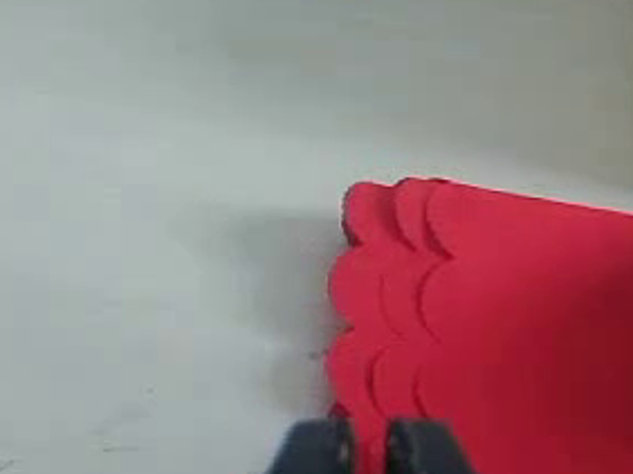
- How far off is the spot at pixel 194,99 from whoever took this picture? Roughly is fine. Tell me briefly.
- Estimated at 50 cm.
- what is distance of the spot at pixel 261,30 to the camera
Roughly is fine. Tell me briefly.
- About 56 cm from the camera.
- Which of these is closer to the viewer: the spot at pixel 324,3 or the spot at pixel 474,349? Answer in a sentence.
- The nearer one is the spot at pixel 474,349.
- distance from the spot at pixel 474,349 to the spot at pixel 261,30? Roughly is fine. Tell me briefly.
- Close to 25 cm.
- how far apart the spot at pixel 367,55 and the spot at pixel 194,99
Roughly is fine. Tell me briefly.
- Best guess: 10 cm.
